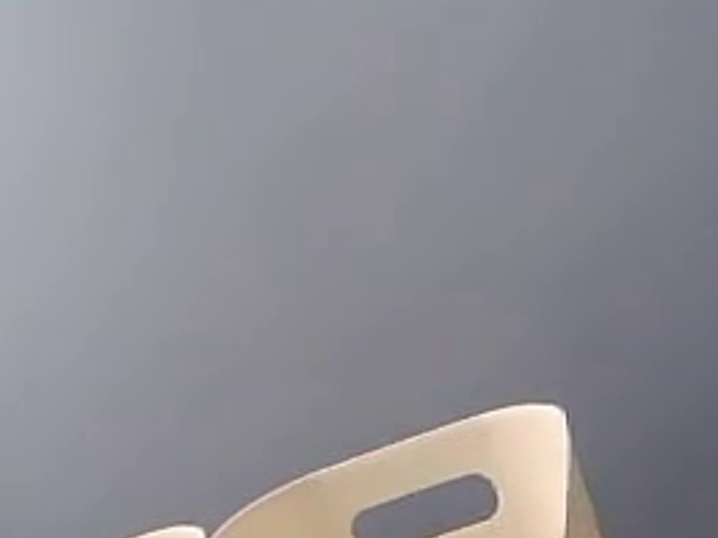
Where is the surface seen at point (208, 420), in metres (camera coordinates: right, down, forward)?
(-0.112, 0.113, 1.009)

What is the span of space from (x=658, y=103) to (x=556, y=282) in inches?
5.40

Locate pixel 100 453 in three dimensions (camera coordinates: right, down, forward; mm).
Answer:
(-197, 141, 1035)

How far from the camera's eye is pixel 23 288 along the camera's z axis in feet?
3.30

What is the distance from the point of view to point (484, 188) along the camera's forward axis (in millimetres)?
917

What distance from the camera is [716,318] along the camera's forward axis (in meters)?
0.92

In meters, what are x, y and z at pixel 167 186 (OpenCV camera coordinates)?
(-0.134, -0.057, 0.962)

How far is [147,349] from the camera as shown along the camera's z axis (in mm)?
999

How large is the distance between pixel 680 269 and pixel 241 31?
1.094 ft

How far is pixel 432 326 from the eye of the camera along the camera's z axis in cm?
95.4

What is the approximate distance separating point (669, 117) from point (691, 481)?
260 mm

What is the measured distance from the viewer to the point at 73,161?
3.190 ft

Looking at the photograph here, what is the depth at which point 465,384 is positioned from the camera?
0.96 m

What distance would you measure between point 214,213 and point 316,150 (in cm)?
8.8

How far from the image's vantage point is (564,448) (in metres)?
0.57

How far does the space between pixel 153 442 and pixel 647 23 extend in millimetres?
468

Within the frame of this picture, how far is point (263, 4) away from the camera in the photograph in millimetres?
915

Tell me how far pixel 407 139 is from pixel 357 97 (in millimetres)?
43
